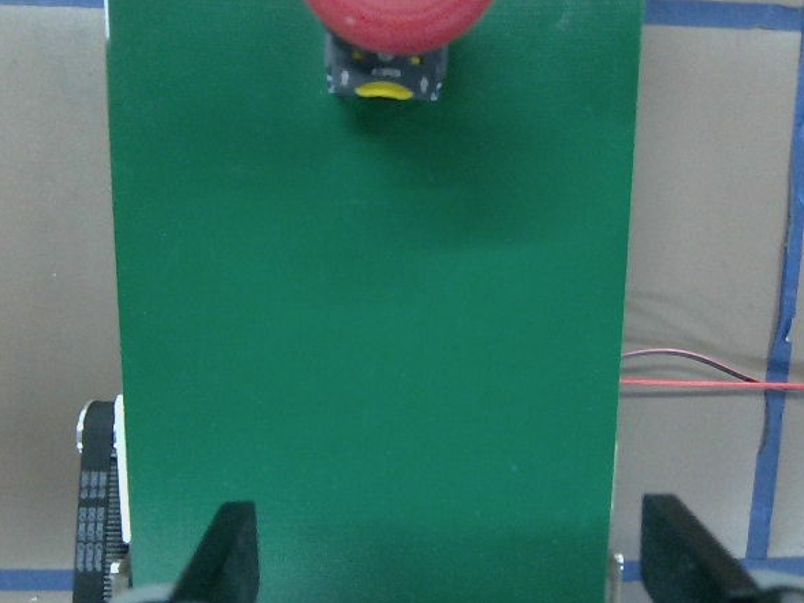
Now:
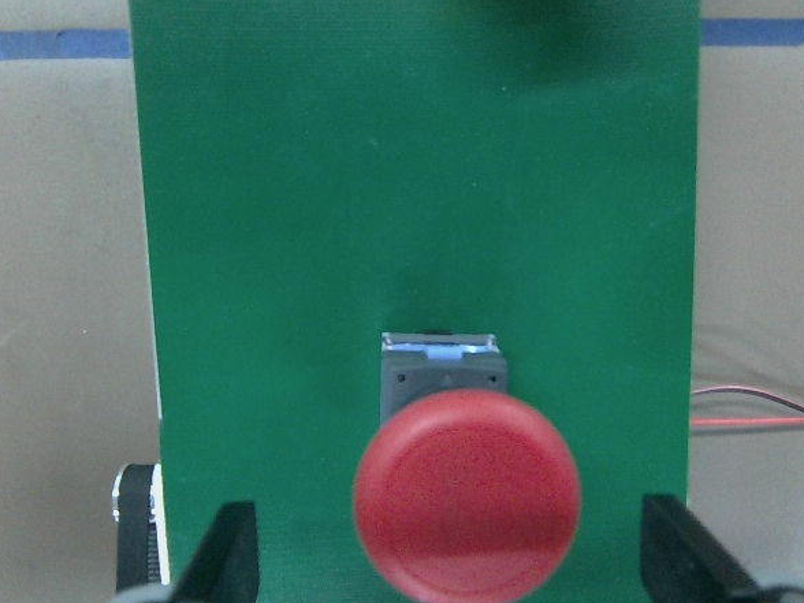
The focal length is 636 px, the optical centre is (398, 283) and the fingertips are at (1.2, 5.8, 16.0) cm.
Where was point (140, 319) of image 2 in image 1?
[106, 266]
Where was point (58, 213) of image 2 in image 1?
[32, 158]
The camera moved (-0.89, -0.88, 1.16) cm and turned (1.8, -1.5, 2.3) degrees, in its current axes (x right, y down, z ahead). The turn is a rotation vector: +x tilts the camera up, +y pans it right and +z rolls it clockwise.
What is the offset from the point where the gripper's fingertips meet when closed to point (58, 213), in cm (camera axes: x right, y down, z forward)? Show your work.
Same point in image 1: (32, 158)
Lens distortion: small
Without the rotation = (32, 158) rotated by (-1.8, 1.5, -2.3) degrees = (51, 194)
Parallax in y = 194 − 213 = -19 px
Pixels from centre = 194 − 283 = -89 px
Depth = (focal length × move down − pixels from centre × move ahead) / parallax = (636 × (-0.88) − (-89) × 1.16) / (-19) = (-559.68 − (-103.24)) / (-19) = -456.44 / (-19) = 24.0 cm
Right of the camera = (x − centre x) × depth / focal length = (58 − 398) × 24.0 / 636 = -12.8 cm
Down from the camera = (y − centre y) × depth / focal length = (213 − 283) × 24.0 / 636 = -2.6 cm
Offset = (right, down, depth) − fingertips = (-12.8, -2.6, 24.0) − (1.2, 5.8, 16.0) = (-14.0, -8.4, 8.0) cm
Would closing now pinch that exact spot? no
